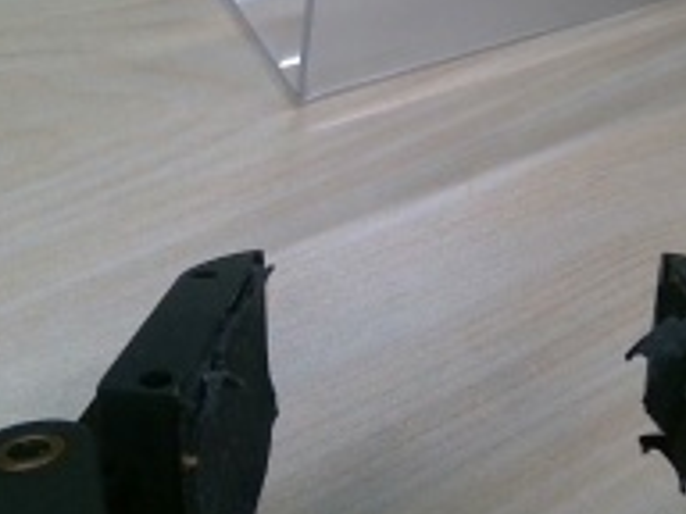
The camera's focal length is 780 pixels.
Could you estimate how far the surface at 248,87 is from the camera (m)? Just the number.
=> 0.180
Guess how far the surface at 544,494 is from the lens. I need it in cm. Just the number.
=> 13.3
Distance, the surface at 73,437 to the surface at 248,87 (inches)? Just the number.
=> 4.8
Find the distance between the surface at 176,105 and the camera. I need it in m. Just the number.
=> 0.174
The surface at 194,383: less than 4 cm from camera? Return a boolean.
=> false
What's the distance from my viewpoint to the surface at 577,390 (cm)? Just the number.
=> 14.5
